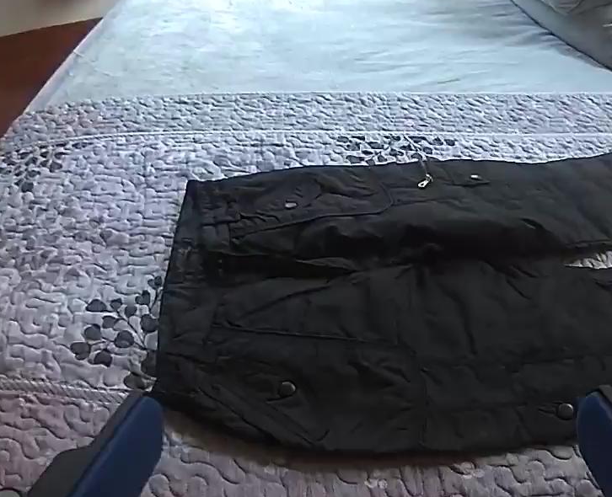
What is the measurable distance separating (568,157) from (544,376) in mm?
448

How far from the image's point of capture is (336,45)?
1126 mm

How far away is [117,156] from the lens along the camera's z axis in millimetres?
788

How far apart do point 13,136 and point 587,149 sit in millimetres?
1053

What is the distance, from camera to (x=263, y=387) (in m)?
0.47

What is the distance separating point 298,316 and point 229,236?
139 mm

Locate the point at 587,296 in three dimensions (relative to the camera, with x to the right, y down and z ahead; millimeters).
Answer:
(323, 58, 535)

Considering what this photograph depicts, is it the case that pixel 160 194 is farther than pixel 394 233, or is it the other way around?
pixel 160 194

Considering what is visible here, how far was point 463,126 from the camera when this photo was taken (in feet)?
2.80

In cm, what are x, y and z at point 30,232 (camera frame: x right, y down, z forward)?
(-38.9, -2.2, 65.6)

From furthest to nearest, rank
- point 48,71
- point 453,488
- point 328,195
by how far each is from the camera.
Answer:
1. point 48,71
2. point 328,195
3. point 453,488

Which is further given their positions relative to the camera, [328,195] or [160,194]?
[160,194]

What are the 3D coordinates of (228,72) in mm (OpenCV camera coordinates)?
(-167, -366, 1033)

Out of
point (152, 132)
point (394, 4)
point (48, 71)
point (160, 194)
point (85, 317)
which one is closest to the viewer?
point (85, 317)

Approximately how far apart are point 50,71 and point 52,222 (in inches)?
76.79

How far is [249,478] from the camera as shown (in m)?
0.42

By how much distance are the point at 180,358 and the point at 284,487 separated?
15.8 centimetres

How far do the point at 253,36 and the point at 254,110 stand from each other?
377 millimetres

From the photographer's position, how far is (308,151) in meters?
0.80

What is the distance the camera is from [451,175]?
2.222 feet

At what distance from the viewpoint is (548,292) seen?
0.54m

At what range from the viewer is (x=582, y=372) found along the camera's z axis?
472 mm
